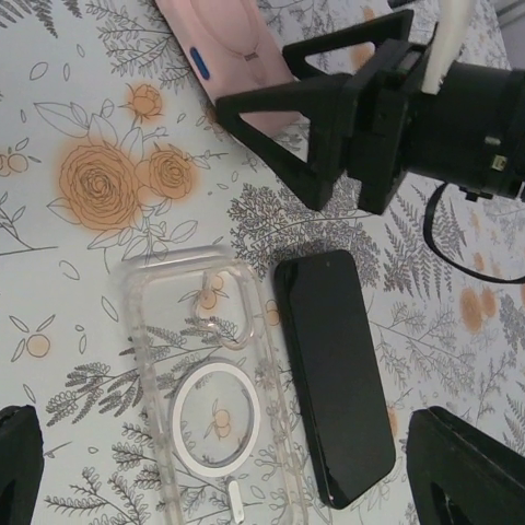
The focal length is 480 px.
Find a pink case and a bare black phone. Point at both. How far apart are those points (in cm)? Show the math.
Pink case: pixel (228, 45), depth: about 27.2 cm
Bare black phone: pixel (331, 373), depth: about 28.2 cm
Difference in the image plane: about 20.1 cm
Depth difference = 28.2 - 27.2 = 1.0 cm
Straight-line distance = sqrt(difference in the image plane^2 + depth difference^2) = sqrt(20.1^2 + 1.0^2) = 20.1 cm
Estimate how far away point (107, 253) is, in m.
0.22
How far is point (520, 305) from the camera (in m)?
0.50
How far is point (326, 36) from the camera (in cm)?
28.1
